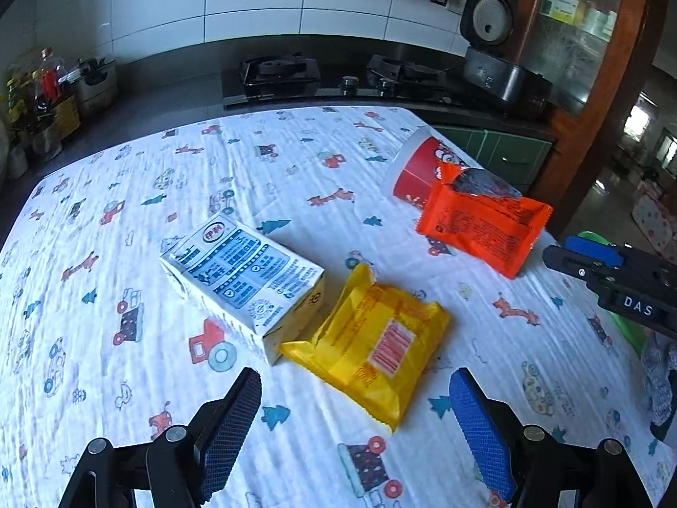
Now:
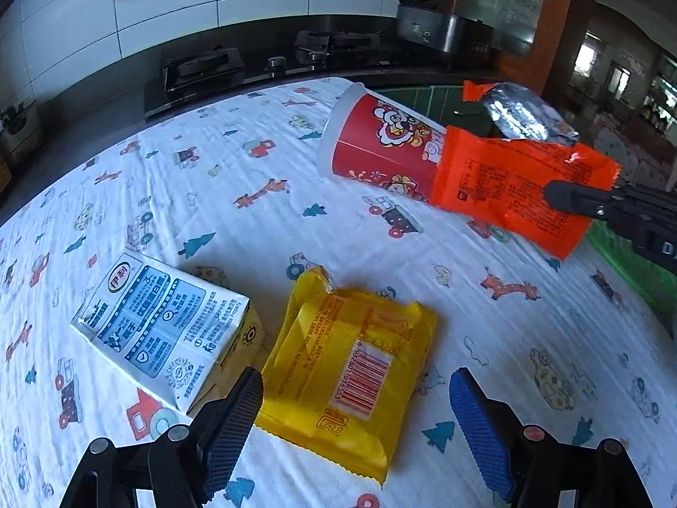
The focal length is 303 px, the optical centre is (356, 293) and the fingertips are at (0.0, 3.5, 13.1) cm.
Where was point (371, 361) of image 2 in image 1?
[399, 335]
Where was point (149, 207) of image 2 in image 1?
[231, 186]
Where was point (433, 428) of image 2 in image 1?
[436, 398]
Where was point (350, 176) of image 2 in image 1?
[406, 200]
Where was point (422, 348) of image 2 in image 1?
[435, 336]
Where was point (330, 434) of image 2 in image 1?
[361, 385]
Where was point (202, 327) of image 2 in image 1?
[284, 281]
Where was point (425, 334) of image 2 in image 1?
[438, 326]
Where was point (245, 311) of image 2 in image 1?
[319, 277]
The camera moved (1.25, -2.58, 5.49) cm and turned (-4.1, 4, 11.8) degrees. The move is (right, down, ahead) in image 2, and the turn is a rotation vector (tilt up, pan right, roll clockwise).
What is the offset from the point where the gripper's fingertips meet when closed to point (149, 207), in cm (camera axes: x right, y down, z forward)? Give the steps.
Match in image 1: (231, 186)
Lens distortion: too large to triangulate
Estimated depth ~ 23.3 cm
Right of the camera ~ -19.9 cm
Down from the camera ~ -8.2 cm
Offset = (right, down, depth) - fingertips = (-19.9, -8.2, 23.3) - (0.0, 3.5, 13.1) = (-19.9, -11.7, 10.2) cm
If I closed now, would that point be between the fingertips? no
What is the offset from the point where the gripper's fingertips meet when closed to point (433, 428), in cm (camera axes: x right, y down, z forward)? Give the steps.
Match in image 1: (436, 398)
Lens distortion: large, but it has little effect on this depth
Without the rotation = (436, 398) rotated by (4.1, -4, -11.8) degrees = (429, 357)
Disparity in y = 357 - 428 = -71 px
Pixels from centre = 357 - 293 = 64 px
Depth = (focal length * move down - pixels from centre * move ahead) / disparity = (303 * (-2.58) - 64 * 5.49) / (-71) = (-781.74 - 351.36) / (-71) = -1133.1 / (-71) = 16.0 cm
Right of the camera ~ 4.4 cm
Down from the camera ~ 7.8 cm
Offset = (right, down, depth) - fingertips = (4.4, 7.8, 16.0) - (0.0, 3.5, 13.1) = (4.4, 4.3, 2.9) cm
If I closed now, would that point be between the fingertips? no
